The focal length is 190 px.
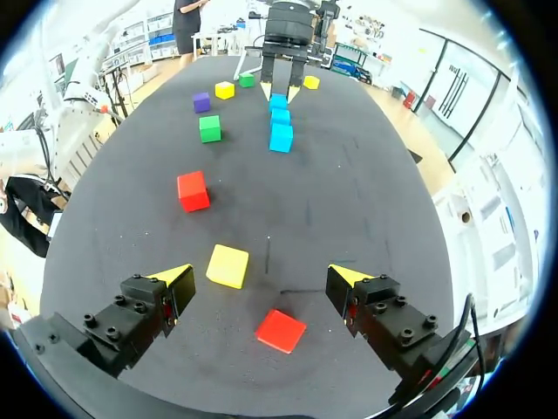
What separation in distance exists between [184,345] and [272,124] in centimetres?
31.6

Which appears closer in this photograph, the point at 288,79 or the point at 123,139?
the point at 123,139

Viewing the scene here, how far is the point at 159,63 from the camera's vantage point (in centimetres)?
291.0

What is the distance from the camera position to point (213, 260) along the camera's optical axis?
145mm

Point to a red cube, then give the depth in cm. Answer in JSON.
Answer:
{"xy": [282, 332], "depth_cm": 11.8}

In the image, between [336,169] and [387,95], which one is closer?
[336,169]

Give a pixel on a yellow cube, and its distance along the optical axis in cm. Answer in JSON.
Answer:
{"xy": [227, 265], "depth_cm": 14.4}

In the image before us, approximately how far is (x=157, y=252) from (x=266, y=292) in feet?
0.40

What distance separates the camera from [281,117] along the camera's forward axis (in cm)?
27.2

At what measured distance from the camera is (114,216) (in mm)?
179

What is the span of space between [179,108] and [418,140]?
320.9 centimetres

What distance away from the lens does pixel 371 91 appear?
2.86 m

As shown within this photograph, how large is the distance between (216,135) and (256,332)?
256 millimetres

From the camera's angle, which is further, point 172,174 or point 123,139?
point 123,139

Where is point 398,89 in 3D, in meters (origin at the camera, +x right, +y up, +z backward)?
(3.178, 2.757, -2.947)

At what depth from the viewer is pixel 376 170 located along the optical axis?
0.28 m

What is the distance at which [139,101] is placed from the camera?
1.80 meters

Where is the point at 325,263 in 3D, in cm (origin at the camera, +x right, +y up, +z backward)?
(6.3, -6.5, -18.5)

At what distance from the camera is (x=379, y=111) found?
44.7 cm
